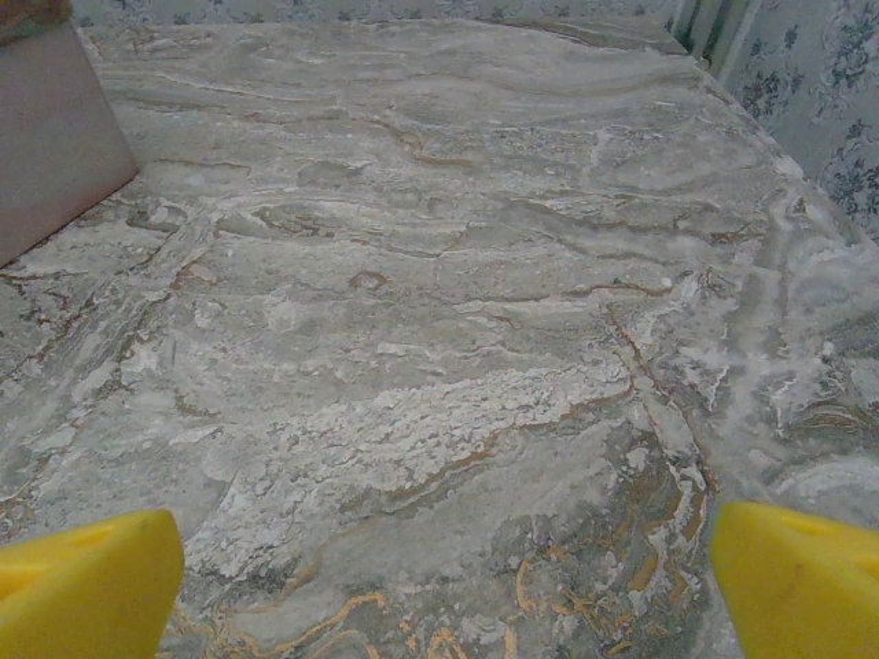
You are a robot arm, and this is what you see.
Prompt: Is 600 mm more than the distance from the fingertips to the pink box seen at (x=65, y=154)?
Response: yes

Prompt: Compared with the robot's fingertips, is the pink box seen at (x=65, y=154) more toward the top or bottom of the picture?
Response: top

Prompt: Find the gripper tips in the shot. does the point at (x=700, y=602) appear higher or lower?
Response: lower

